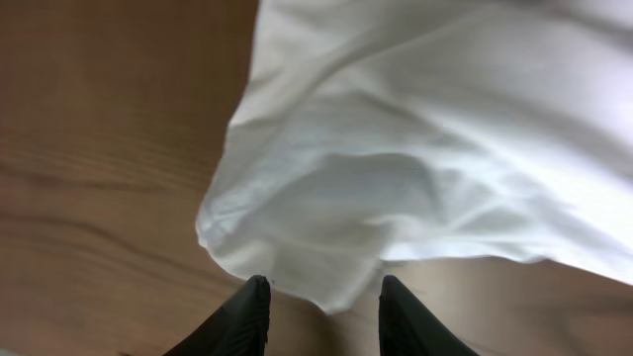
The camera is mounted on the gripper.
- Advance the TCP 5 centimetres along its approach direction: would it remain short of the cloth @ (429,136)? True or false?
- True
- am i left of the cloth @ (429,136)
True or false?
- True
